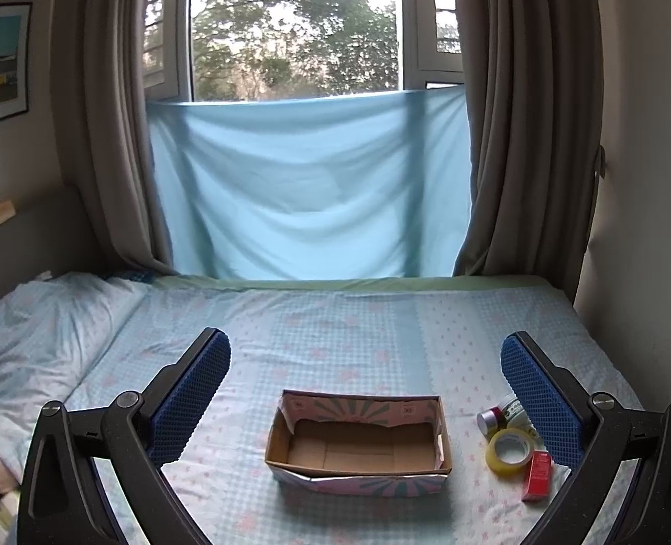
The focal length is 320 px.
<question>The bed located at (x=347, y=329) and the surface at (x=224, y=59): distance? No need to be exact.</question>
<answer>About 108 centimetres</answer>
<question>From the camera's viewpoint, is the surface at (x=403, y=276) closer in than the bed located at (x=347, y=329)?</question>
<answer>No</answer>
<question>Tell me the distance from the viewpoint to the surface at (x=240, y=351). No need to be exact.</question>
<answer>About 86 centimetres</answer>
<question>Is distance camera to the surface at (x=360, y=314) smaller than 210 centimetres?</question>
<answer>Yes</answer>
